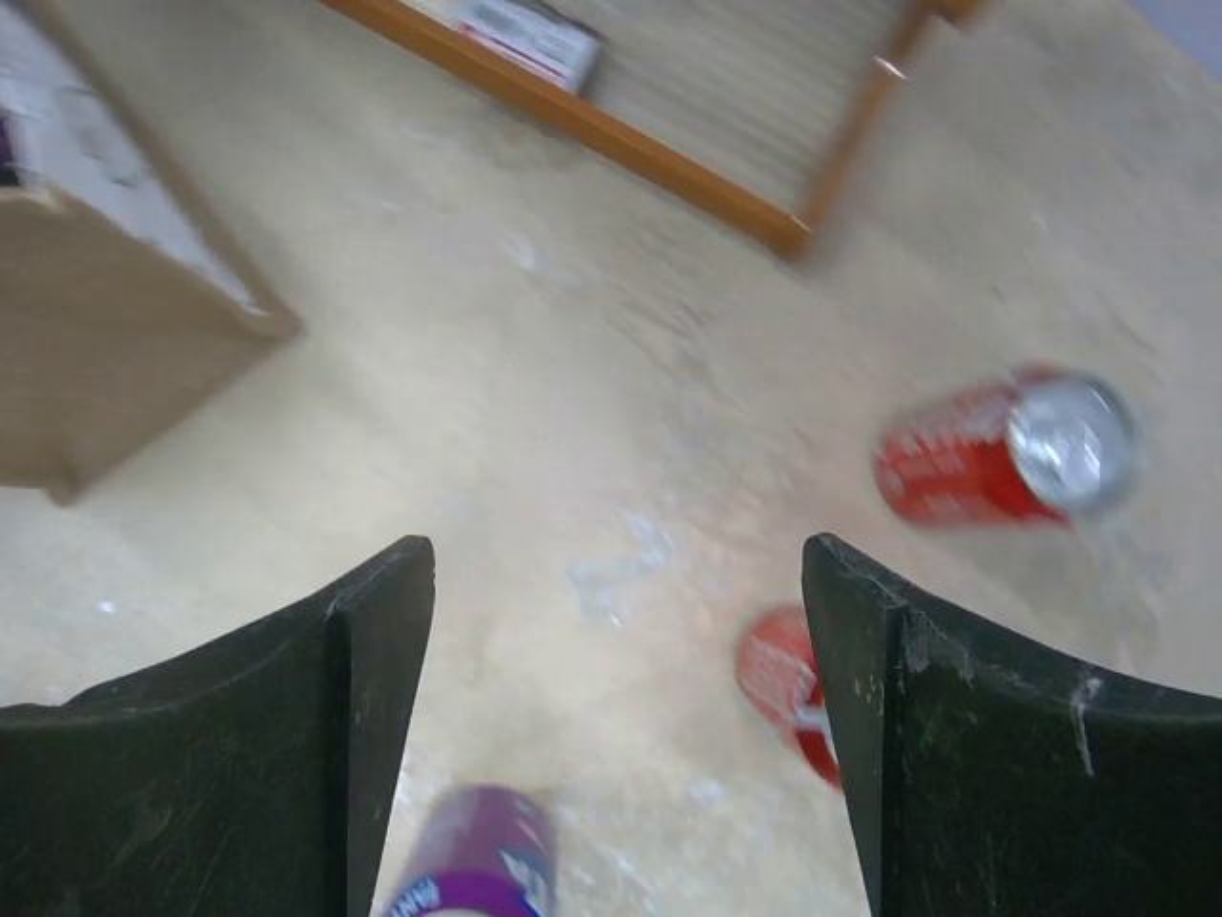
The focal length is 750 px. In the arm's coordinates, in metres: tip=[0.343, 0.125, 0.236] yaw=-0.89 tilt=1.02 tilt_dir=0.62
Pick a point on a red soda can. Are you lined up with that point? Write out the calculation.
Red soda can: at (1037, 444)
Going straight down, the gripper lands at: (576, 554)
Gap right in the picture ≈ 0.167 m
Gap up in the picture ≈ 0.040 m
Picture right, in the arm's axes = (cos(yaw), sin(yaw)) = (cos(-0.89), sin(-0.89)) = (0.629, -0.777)
Picture up, in the arm's axes = (-sin(yaw), cos(yaw)) = (0.777, 0.629)
Move = gap right × picture right + gap up × picture up = 0.167 × (0.629, -0.777) + 0.040 × (0.777, 0.629) = (0.136, -0.105) m
New position = tip + move = (0.343, 0.125) + (0.136, -0.105) = (0.479, 0.020) m
Distance to move = √(0.136² + (-0.105)²) = 0.172 m
Lined up (within 0.02 m)? 0.172 ≥ 0.02, so no
